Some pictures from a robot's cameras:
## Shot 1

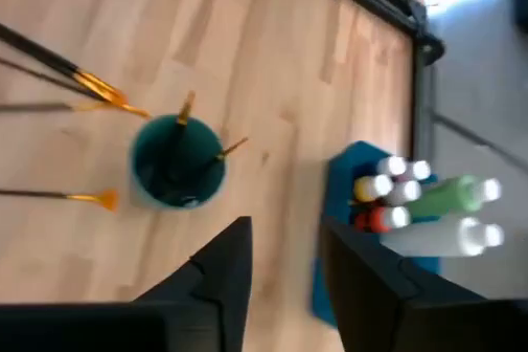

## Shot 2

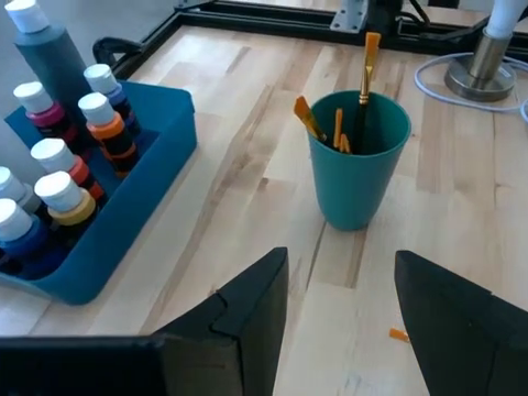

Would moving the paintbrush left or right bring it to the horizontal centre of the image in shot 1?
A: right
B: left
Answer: A
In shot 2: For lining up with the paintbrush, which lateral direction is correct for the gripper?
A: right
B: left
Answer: A
